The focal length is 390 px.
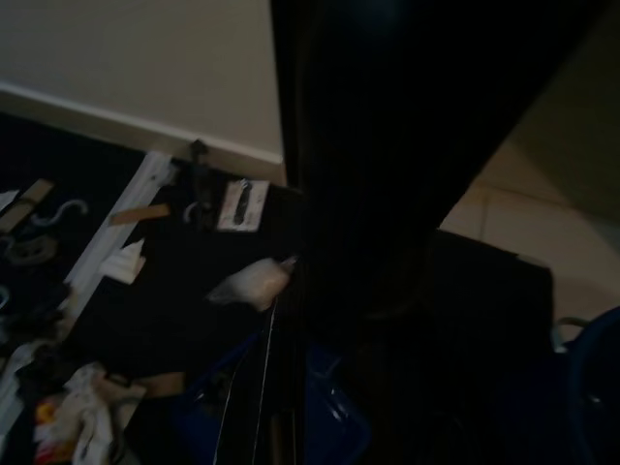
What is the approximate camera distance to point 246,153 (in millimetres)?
689

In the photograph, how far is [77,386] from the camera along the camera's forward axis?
0.536 metres

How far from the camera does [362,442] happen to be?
519 millimetres

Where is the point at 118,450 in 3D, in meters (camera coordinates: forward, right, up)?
(0.525, -0.258, -0.297)

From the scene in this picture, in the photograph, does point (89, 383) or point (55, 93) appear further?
point (55, 93)

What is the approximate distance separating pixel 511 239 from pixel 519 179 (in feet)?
0.476

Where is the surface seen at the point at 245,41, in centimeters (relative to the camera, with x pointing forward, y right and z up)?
(50.4, -8.4, 24.2)

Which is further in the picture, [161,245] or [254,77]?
[161,245]

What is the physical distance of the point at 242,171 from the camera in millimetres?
731

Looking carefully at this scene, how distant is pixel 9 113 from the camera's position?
801 mm

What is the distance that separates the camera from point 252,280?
0.599 m

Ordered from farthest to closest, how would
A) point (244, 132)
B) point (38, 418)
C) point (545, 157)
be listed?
point (545, 157)
point (244, 132)
point (38, 418)

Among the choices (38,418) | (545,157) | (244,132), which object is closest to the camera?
(38,418)

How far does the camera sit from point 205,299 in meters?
0.626

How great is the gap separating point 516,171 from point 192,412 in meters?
0.738

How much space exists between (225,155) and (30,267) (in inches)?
14.59

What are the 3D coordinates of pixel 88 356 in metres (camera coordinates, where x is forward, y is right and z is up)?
(0.585, -0.332, -0.190)

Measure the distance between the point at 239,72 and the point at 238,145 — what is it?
0.161m

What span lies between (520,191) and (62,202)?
2.922ft

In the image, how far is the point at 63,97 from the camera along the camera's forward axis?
726mm

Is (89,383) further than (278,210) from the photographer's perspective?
No

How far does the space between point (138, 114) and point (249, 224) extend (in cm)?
28.6

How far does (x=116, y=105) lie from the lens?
700 millimetres
